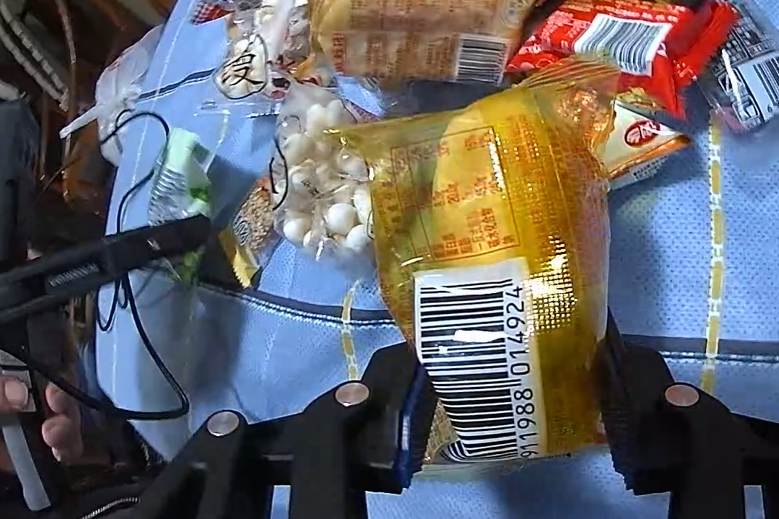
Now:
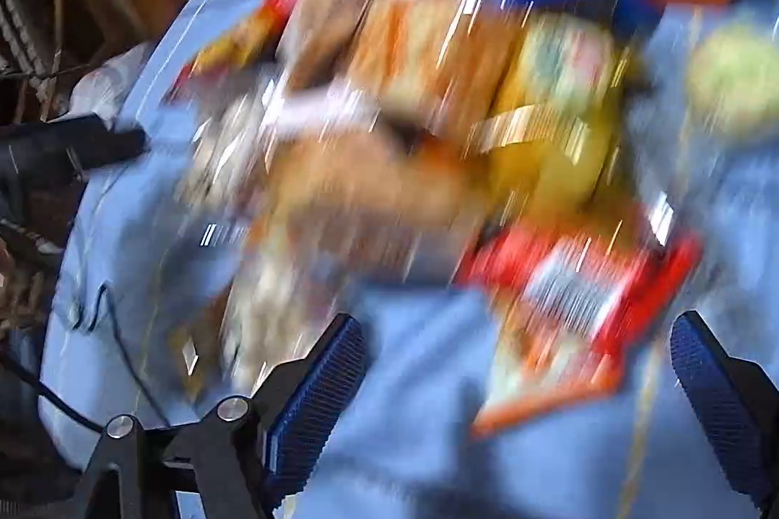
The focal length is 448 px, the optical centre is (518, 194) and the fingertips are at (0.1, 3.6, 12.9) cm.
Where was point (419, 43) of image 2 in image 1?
out of view
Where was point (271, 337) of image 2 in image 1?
[321, 168]
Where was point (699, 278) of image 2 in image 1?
[741, 40]
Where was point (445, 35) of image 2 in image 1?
out of view
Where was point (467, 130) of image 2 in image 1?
out of view
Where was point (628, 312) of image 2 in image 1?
[678, 61]
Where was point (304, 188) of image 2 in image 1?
[346, 4]
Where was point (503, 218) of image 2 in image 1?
out of view
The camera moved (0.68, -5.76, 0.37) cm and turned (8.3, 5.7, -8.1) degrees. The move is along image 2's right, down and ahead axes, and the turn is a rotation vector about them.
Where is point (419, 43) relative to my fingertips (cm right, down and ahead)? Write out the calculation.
In image 1: out of view, so can't triangulate
Estimated depth ≈ 14.8 cm
Right of the camera ≈ -3.5 cm
Down from the camera ≈ -5.3 cm
From the fingertips = (right, down, depth) - fingertips = (-3.5, -5.3, 14.8) - (0.1, 3.6, 12.9) = (-3.6, -8.9, 1.9) cm
Between the fingers? no
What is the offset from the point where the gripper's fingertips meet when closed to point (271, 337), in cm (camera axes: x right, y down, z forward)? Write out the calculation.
In image 1: (321, 168)
Lens distortion: too large to triangulate
Estimated depth ≈ 15.9 cm
Right of the camera ≈ -10.3 cm
Down from the camera ≈ 6.0 cm
From the fingertips = (right, down, depth) - fingertips = (-10.3, 6.0, 15.9) - (0.1, 3.6, 12.9) = (-10.4, 2.4, 3.0) cm
Between the fingers? no
